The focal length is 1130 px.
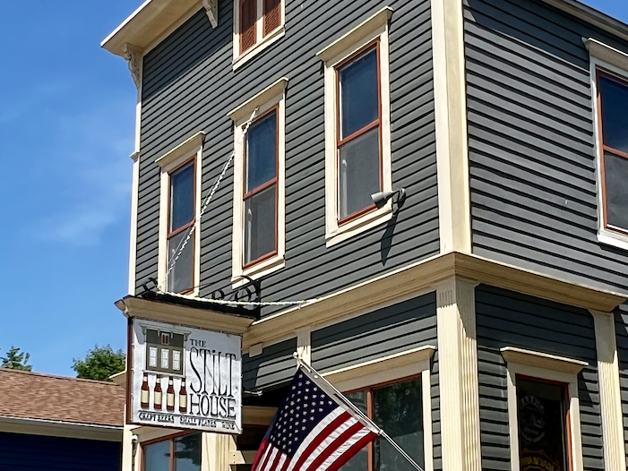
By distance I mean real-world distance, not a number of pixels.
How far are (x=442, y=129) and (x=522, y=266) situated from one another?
1.57m

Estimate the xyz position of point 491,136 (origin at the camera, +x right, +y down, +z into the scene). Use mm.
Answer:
(1790, -989, 11597)

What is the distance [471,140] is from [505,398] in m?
2.58

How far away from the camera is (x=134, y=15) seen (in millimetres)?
16800

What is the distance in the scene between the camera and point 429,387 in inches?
420

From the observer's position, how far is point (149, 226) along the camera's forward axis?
53.9ft

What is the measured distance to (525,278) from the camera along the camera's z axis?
11070 millimetres

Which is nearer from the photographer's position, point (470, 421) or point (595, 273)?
point (470, 421)

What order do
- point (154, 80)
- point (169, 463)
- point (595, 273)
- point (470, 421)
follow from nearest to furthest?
1. point (470, 421)
2. point (595, 273)
3. point (169, 463)
4. point (154, 80)

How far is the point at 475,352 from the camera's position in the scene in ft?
34.5

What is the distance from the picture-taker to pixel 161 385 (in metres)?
11.4

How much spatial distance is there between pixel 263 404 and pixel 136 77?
6301 mm

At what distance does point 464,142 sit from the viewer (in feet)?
36.8

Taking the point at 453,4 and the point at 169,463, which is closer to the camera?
the point at 453,4

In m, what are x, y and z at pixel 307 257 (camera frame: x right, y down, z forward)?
(-0.07, 0.25, 12.77)

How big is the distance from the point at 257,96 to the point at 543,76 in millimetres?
3657

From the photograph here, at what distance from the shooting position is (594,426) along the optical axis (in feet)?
37.6

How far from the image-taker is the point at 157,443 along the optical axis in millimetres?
14702

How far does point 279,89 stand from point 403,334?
4093 millimetres

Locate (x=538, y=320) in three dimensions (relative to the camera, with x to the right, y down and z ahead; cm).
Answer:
(225, 85, 1134)

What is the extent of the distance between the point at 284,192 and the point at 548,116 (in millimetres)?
3156

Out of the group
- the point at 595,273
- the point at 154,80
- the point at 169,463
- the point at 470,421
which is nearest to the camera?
the point at 470,421

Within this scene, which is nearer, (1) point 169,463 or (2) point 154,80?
(1) point 169,463
